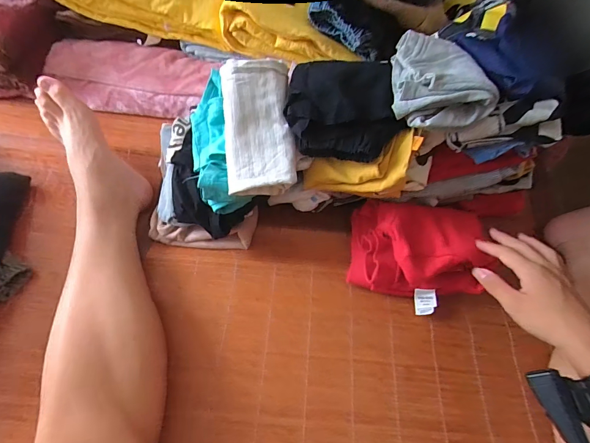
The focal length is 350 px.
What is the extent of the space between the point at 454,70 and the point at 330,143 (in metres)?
0.183

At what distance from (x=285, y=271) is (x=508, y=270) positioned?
306 mm

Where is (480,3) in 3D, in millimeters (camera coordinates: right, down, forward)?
(365, -430, 686)

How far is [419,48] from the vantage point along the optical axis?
0.454m

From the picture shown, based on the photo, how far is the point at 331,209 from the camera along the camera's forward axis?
598 millimetres

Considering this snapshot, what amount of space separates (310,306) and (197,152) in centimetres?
28.6

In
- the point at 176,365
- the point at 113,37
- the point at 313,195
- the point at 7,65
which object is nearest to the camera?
the point at 176,365

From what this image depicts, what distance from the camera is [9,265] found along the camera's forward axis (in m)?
0.505

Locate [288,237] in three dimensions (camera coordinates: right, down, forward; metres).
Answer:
(-0.011, 0.026, 0.587)

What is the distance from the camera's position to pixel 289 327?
50.5 centimetres

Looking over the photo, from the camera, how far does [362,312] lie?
0.527 meters

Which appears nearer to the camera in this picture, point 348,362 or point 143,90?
point 348,362

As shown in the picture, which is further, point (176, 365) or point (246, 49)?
point (246, 49)

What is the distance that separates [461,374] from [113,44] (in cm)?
87.2

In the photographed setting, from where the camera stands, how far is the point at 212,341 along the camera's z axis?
48.3 cm

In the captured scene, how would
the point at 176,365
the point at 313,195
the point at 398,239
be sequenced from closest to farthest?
1. the point at 176,365
2. the point at 398,239
3. the point at 313,195

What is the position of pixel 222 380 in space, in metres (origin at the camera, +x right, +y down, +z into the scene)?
(-0.094, 0.207, 0.453)

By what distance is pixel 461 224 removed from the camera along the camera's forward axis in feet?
1.704

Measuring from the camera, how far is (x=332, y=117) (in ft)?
1.419

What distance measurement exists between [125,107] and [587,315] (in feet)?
2.677

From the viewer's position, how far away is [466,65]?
0.442 m

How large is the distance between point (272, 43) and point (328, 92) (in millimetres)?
332

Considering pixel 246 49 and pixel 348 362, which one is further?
pixel 246 49
